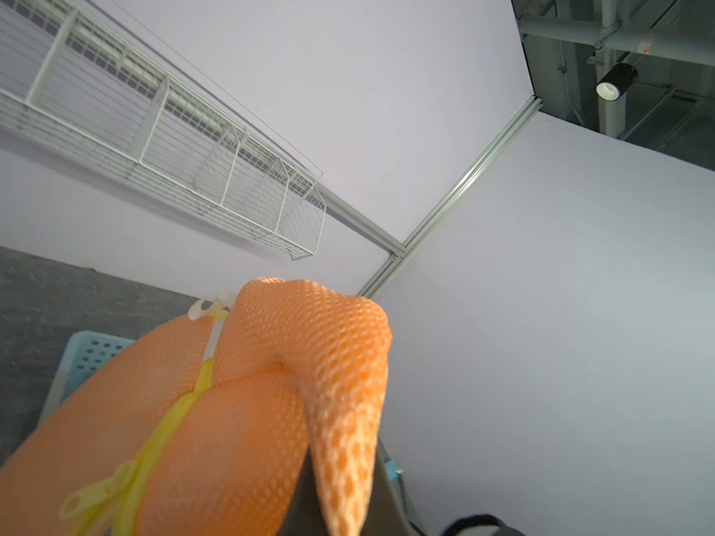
- Can you tell how far point (493, 466) is from the camera, in metres? Round it. Return JSON.
- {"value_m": 0.71}
- Point (324, 434) vs point (95, 337), which is nearer the lens? Return JSON.
- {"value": "point (324, 434)"}
- How far back from the lens is point (578, 376), in metres? Round it. Return JSON.
- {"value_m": 0.68}
